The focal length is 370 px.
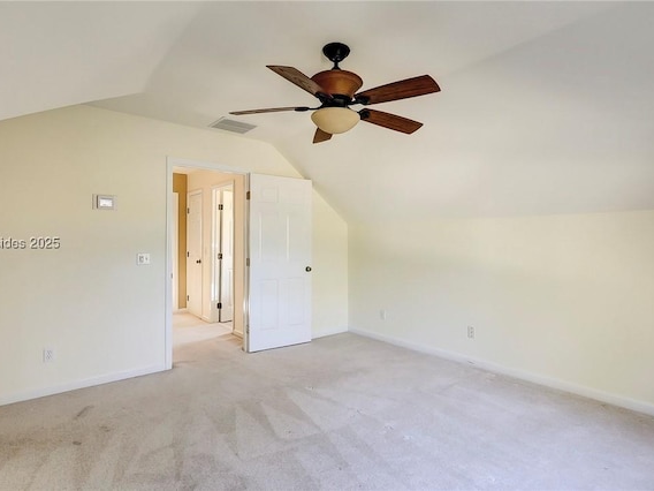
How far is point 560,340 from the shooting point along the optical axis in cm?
322

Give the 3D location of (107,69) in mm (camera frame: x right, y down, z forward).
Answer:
(-1302, -1043, 2225)

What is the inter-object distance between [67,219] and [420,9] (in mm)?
3277

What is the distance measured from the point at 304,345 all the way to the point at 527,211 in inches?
118

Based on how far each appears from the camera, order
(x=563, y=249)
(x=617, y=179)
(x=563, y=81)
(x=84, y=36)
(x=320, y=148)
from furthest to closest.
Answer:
(x=320, y=148)
(x=563, y=249)
(x=617, y=179)
(x=563, y=81)
(x=84, y=36)

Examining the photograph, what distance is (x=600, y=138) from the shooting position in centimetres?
246

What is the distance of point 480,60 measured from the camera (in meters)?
2.33

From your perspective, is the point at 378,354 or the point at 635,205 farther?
the point at 378,354

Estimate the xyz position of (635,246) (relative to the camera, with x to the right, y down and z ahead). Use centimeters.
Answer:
(243, 1, 282)

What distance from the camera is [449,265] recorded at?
411 cm

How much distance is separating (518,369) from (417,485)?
206 centimetres

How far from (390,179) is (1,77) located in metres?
3.19

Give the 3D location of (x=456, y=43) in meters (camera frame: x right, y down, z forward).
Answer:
(0.77, -1.20, 2.16)

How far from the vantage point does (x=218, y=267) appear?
6.06 metres

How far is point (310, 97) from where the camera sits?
118 inches

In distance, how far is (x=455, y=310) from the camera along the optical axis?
4.05m

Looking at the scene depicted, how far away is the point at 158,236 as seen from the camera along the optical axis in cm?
381

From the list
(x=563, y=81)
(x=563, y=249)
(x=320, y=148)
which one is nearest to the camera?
(x=563, y=81)

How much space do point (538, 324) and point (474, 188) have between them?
4.60 feet

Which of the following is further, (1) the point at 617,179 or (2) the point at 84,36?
(1) the point at 617,179

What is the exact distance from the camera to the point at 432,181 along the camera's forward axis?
3.71m

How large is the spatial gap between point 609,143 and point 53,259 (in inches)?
175

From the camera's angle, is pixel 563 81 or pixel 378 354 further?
pixel 378 354
